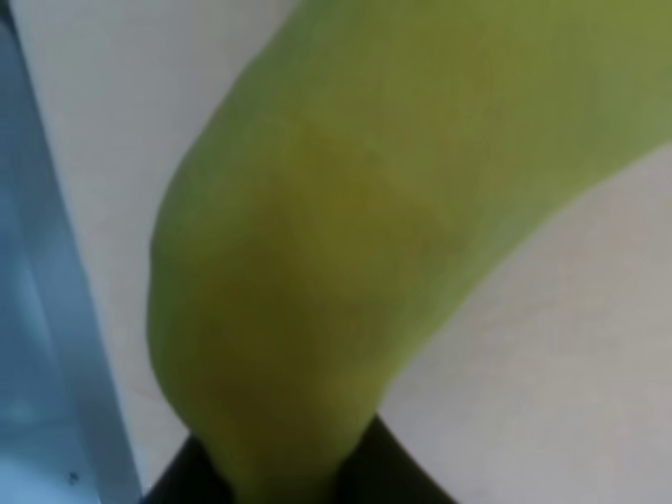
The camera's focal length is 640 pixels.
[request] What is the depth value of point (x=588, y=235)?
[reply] About 310 mm
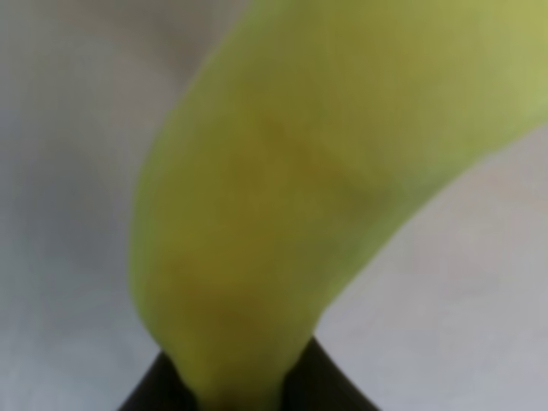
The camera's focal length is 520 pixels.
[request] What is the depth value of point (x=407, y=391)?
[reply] About 267 mm
